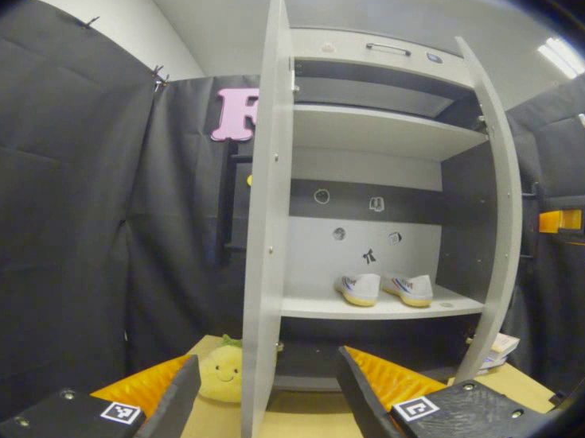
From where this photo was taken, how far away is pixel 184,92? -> Along the camera's viewing axis, pixel 184,92 is 44.8 inches out.
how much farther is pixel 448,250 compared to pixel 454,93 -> Along the optical axis, pixel 448,250 is offset behind pixel 454,93 by 6.4 inches.
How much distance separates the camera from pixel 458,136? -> Pixel 458,136 has a depth from the camera of 20.9 inches.
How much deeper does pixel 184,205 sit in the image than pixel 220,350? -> Relative to the camera, pixel 184,205 is deeper than pixel 220,350 by 16.0 inches.
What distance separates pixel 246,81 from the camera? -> The camera depth at pixel 246,81 is 45.6 inches.
